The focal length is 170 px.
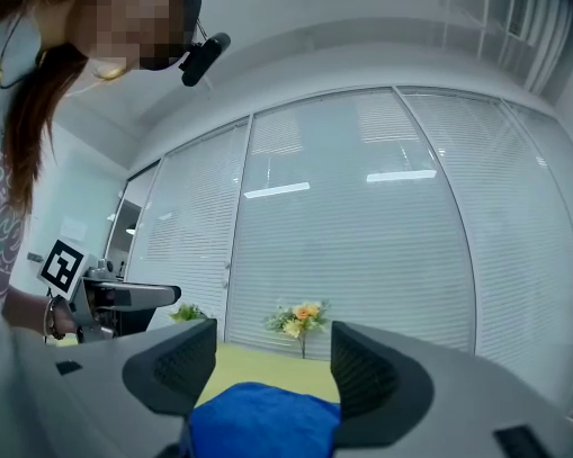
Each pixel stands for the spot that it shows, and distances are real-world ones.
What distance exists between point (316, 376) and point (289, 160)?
0.975 metres

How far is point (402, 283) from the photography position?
1.857 ft

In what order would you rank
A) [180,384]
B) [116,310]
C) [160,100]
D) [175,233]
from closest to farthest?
[180,384], [116,310], [175,233], [160,100]

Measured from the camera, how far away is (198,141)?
136.2 centimetres

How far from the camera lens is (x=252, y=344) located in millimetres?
629

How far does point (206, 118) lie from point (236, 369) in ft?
6.522

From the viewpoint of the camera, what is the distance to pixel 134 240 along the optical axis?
1148mm

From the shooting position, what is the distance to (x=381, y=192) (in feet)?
2.327

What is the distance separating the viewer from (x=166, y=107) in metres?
1.895

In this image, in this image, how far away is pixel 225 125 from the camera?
1.276 metres

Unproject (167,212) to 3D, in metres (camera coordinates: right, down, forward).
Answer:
(-0.916, -0.142, 1.129)

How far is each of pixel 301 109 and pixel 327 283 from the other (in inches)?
44.79

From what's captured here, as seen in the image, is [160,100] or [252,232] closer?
[252,232]

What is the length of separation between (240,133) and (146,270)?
4.108 feet

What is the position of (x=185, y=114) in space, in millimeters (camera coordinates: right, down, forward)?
(-1253, -1500, 1734)

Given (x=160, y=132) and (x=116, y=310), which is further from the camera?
(x=160, y=132)

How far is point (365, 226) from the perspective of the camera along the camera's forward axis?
68.2cm

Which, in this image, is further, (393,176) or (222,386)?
(393,176)

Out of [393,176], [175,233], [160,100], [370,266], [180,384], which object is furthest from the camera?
[160,100]

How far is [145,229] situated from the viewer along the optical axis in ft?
3.795

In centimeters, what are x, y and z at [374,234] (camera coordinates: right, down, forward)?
(35.7, 2.0, 66.0)

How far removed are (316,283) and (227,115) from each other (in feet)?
5.099

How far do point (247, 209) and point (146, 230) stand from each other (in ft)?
3.231
